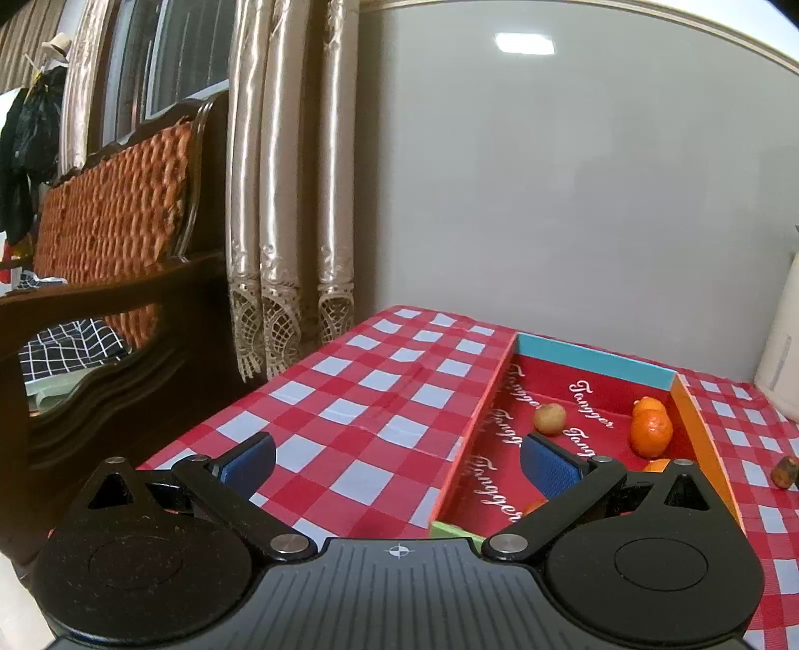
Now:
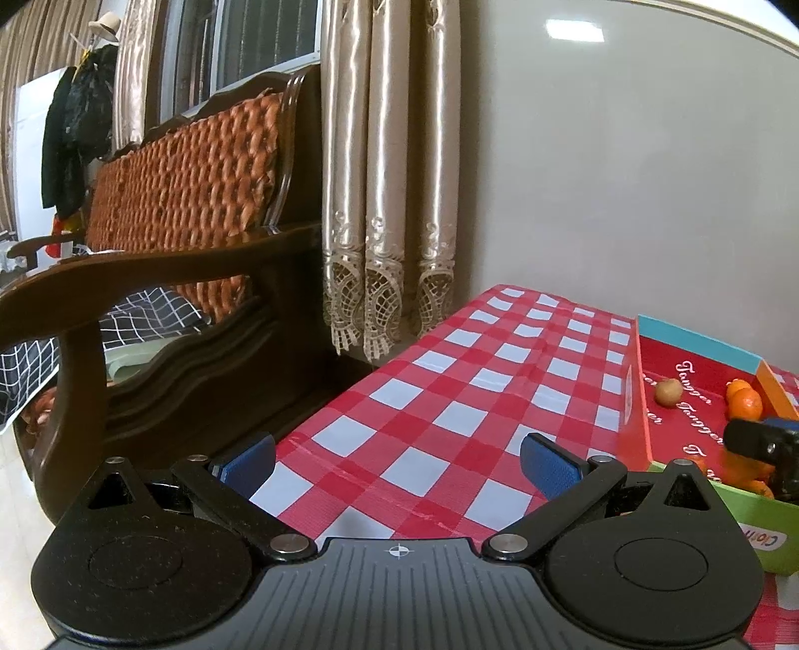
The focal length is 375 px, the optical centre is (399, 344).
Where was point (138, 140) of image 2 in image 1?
[80, 166]
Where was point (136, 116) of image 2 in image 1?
[79, 140]
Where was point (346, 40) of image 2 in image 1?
[244, 65]
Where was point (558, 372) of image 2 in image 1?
[424, 399]
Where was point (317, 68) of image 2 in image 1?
[226, 93]
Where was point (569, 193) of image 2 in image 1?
[468, 206]
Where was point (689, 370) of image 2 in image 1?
[586, 390]
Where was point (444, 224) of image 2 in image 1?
[339, 247]
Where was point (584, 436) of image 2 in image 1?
[428, 473]
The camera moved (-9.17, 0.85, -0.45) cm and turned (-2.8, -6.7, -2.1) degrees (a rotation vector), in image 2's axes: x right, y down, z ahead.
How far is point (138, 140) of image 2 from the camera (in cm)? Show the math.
Match in image 1: (80, 166)
Lens distortion: too large to triangulate
Depth ≈ 110.4 cm
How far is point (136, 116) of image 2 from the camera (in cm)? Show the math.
Match in image 1: (79, 140)
Lens distortion: too large to triangulate
Depth ≈ 107.5 cm
